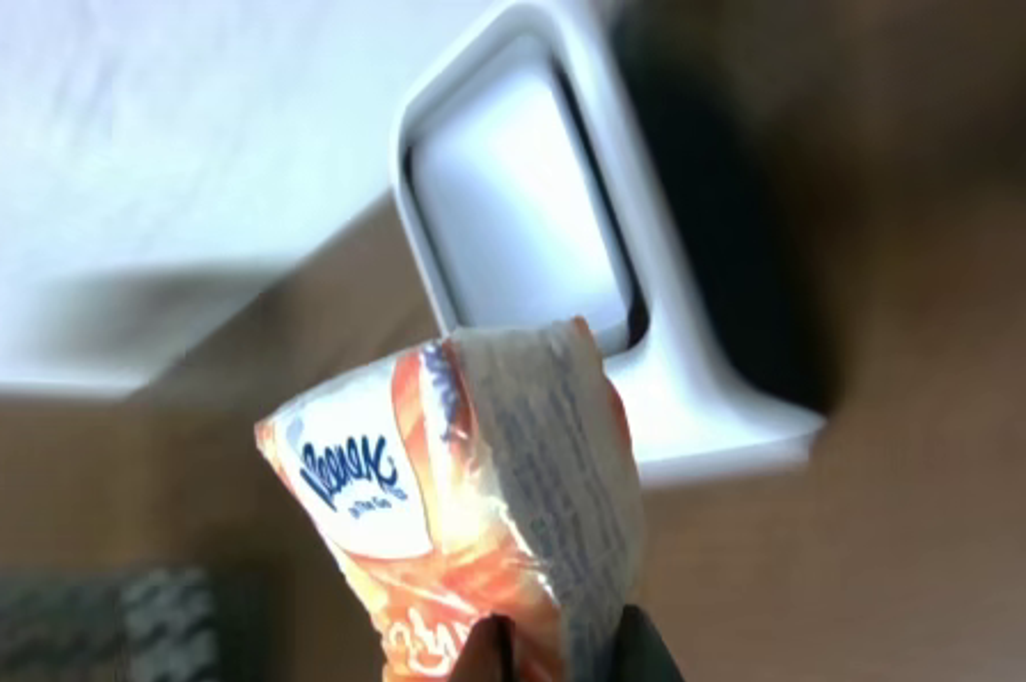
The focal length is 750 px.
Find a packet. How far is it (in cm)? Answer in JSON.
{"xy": [452, 456], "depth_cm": 8.0}
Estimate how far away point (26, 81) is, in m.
0.30
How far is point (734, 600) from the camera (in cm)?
22.9
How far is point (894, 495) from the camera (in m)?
0.19
